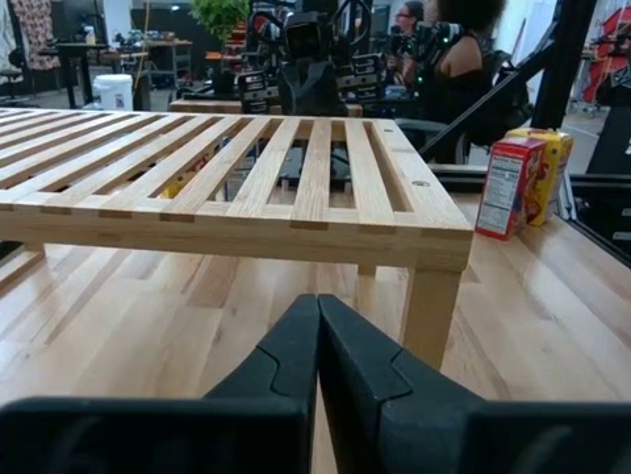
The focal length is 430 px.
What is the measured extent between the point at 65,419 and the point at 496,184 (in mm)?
597

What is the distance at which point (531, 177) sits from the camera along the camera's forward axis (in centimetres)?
58.1

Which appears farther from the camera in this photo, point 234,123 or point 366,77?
point 366,77

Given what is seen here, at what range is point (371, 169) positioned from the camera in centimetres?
25.5

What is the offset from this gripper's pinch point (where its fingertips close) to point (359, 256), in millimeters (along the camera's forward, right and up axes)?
(75, 17, 12)

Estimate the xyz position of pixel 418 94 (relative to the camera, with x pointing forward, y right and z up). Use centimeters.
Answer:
(212.1, 49.8, 69.5)

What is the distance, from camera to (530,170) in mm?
573

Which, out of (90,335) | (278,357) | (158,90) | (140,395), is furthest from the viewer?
(158,90)

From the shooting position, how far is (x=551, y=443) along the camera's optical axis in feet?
0.123

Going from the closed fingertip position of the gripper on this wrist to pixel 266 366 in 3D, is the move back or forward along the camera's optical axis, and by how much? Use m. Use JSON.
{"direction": "back", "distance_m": 0.044}

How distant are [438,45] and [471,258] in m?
1.902

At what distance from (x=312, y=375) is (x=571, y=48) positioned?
780 mm

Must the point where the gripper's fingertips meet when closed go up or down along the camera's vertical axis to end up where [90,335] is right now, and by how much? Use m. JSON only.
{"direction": "down", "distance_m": 0.066}

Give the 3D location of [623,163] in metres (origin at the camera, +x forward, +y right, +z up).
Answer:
(3.452, 2.366, 0.561)

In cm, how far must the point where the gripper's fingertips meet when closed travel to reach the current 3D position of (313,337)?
3.1

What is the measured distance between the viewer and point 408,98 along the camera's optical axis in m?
2.161

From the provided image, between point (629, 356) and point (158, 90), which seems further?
point (158, 90)

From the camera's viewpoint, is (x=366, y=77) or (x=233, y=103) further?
(x=233, y=103)

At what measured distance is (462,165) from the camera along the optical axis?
2.924 ft

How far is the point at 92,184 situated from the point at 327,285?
283mm

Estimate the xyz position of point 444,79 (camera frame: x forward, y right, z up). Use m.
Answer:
(2.123, 0.624, 0.763)

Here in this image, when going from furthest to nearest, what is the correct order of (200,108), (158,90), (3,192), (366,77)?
(158,90) → (200,108) → (366,77) → (3,192)

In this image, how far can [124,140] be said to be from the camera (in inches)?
12.02

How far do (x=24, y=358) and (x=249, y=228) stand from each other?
0.889ft

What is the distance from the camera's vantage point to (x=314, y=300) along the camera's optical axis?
0.100m

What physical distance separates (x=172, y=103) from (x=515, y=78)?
142.2 centimetres

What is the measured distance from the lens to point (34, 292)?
1.333 feet
